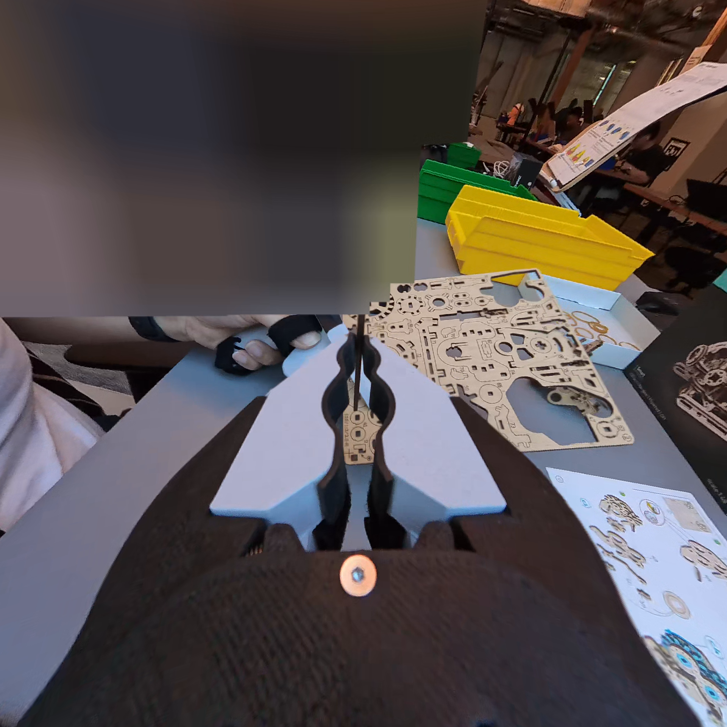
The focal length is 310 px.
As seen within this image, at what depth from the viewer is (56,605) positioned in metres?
0.15

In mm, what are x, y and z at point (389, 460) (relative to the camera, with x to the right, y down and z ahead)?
(6, 24, 75)

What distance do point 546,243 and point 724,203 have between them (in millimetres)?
2225

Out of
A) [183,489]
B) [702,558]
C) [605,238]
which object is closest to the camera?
[183,489]

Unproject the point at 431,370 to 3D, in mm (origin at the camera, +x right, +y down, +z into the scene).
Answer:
(47, 5, 212)

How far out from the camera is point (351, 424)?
23.4cm

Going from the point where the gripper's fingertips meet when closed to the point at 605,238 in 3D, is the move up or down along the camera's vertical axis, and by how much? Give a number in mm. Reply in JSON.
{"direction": "up", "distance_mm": 225}

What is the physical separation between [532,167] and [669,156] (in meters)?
4.25

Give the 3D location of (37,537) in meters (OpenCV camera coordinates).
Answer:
(-0.182, 0.097, 0.171)

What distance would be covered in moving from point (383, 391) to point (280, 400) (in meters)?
0.03

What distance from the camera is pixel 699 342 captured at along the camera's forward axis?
1.046 feet

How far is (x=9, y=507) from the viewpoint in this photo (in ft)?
0.61

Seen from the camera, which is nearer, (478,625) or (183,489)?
(478,625)

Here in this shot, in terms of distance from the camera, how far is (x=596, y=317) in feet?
1.68

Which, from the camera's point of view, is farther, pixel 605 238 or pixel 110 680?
pixel 605 238

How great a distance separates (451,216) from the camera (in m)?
0.62

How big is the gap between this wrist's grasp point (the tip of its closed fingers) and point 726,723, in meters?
0.28

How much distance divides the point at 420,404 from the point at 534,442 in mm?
138

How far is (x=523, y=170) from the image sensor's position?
1055mm

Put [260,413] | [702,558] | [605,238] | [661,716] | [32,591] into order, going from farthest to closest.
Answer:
[605,238] > [702,558] > [32,591] > [260,413] > [661,716]

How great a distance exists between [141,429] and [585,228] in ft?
2.69

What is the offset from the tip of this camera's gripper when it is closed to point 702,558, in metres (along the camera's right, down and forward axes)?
(0.259, 0.161, 0.078)

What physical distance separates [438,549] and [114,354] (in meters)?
0.50

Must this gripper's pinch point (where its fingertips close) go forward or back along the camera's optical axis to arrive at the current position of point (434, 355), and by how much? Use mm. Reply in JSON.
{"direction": "forward", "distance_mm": 66}

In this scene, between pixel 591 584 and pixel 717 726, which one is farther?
pixel 717 726

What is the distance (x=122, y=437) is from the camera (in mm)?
221

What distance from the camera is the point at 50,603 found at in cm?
15.3
